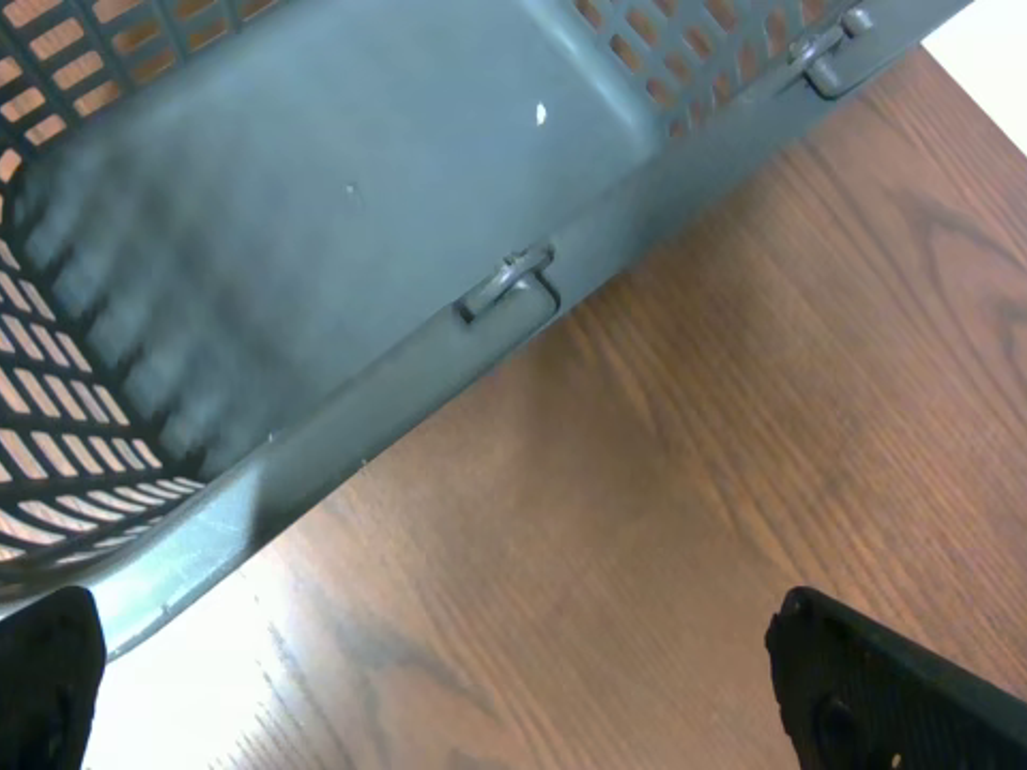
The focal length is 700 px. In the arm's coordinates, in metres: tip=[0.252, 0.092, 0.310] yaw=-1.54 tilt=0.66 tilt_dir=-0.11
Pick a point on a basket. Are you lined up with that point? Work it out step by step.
Basket: pixel (148, 249)
Spot straight below the gripper: (369, 548)
Gap right in the picture: about -0.134 m
Gap up in the picture: about 0.170 m
Picture right, in the arm's axes = (cos(yaw), sin(yaw)) = (cos(-1.54), sin(-1.54)) = (0.031, -1.000)
Picture up, in the arm's axes = (-sin(yaw), cos(yaw)) = (1.000, 0.031)
Move = gap right * picture right + gap up * picture up = -0.134 * (0.031, -1.000) + 0.170 * (1.000, 0.031) = (0.166, 0.139) m
New position = tip + move = (0.252, 0.092) + (0.166, 0.139) = (0.418, 0.231) m
Length of the move = sqrt(0.166^2 + 0.139^2) = 0.217 m
Lined up (within 0.02 m)? 0.217 >= 0.02, so no
